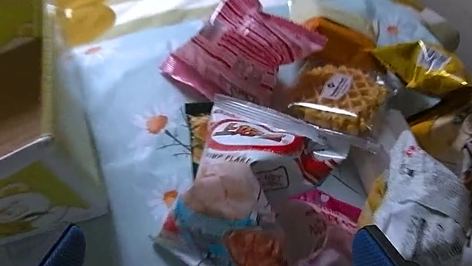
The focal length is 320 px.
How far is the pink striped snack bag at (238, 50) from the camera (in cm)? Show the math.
Actual size ~ 8.0 cm
Edge pixels: (206, 22), (274, 82)
Size in the image = sqrt((274 - 206)**2 + (82 - 22)**2) = 91 px
Depth = focal length * actual size / size in the image = 320 * 8.0 / 91 = 28.1 cm
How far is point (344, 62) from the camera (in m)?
0.30
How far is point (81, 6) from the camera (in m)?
0.66
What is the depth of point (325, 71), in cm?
28.8
